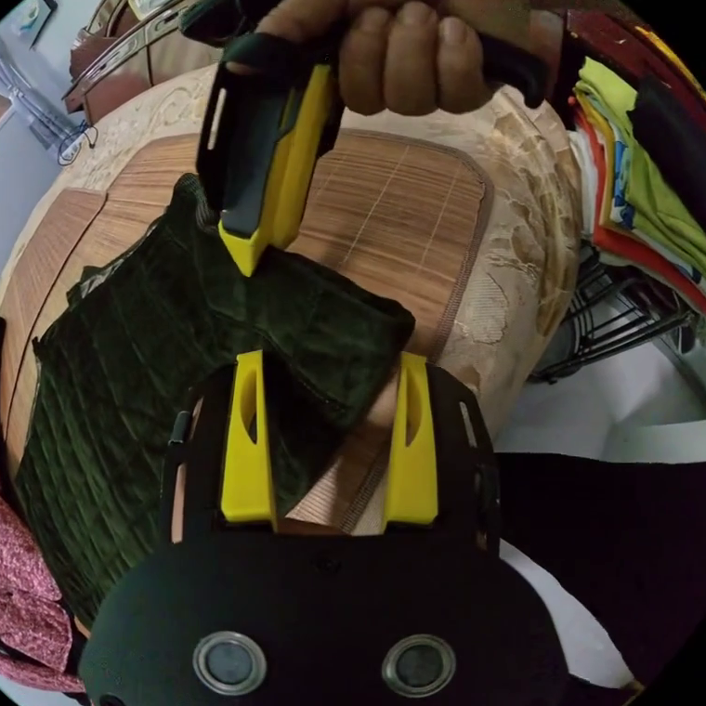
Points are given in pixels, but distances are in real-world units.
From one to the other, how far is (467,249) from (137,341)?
0.38 m

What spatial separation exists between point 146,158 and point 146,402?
2.079 ft

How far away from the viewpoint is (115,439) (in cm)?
19.7

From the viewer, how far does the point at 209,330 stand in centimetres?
22.4

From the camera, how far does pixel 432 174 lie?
28.2 centimetres

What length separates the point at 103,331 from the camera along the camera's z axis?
0.778 feet

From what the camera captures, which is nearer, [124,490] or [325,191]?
[124,490]

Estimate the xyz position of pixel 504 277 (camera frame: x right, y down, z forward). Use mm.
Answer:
(163, -80, 250)

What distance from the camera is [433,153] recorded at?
0.952 ft

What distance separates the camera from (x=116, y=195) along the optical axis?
1.240 feet

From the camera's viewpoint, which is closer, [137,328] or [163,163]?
[137,328]

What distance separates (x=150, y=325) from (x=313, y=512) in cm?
25.8

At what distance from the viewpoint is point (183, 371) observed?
0.712 ft

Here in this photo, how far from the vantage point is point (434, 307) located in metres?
0.24

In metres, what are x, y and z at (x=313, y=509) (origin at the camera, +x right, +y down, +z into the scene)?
(-0.033, 0.140, 0.207)

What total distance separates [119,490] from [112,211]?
1.859 feet

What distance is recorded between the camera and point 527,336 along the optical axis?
0.27 m

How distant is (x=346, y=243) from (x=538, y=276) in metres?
0.23

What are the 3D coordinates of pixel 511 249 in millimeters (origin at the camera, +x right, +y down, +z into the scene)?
(182, -117, 257)

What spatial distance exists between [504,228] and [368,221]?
0.528 ft
